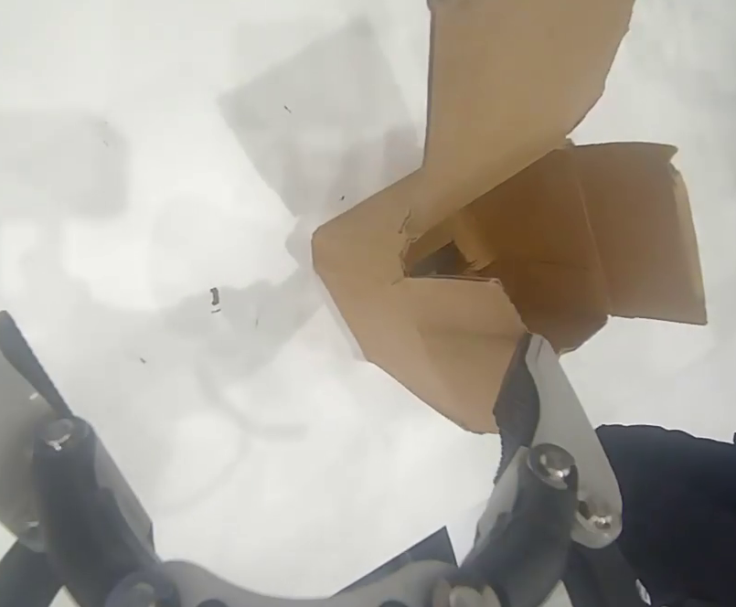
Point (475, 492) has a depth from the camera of 306 millimetres.
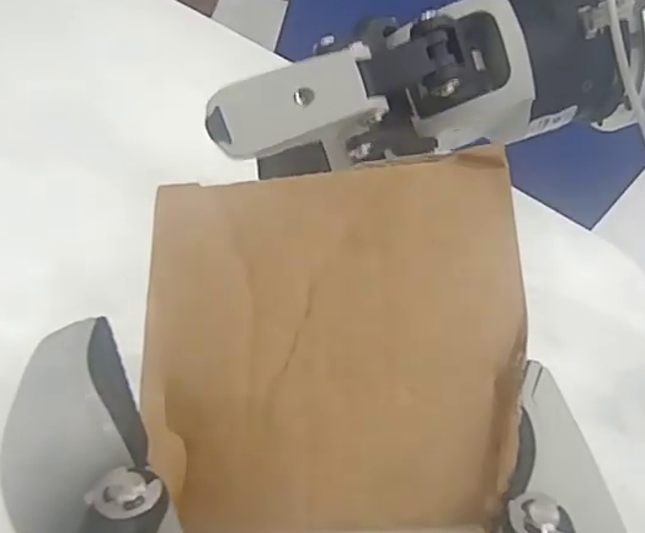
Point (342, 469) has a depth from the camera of 105 millimetres.
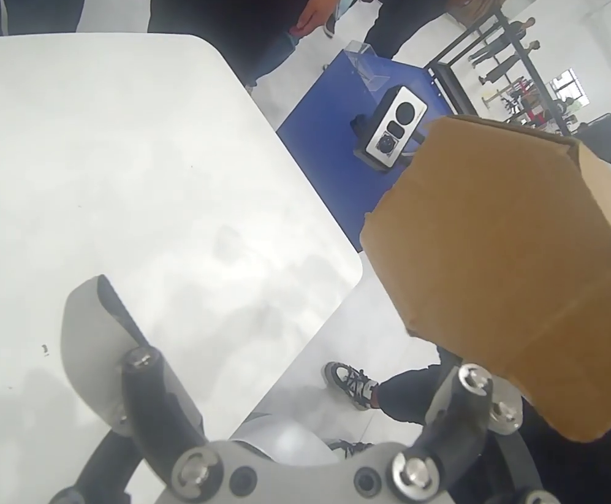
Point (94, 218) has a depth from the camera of 358 millimetres.
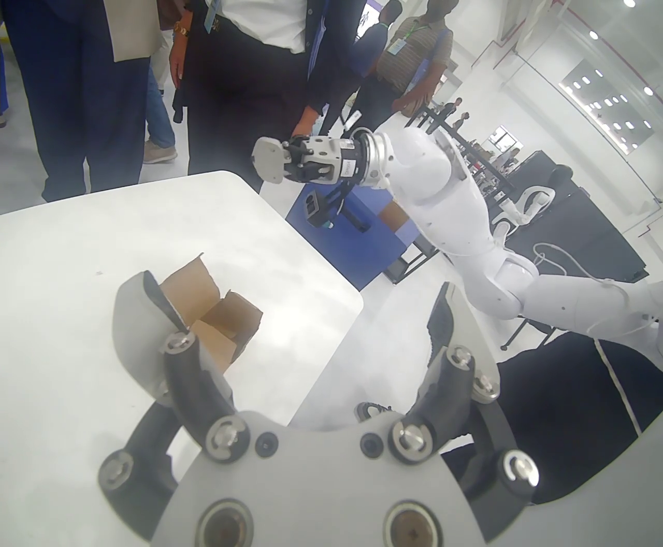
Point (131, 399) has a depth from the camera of 337 millimetres.
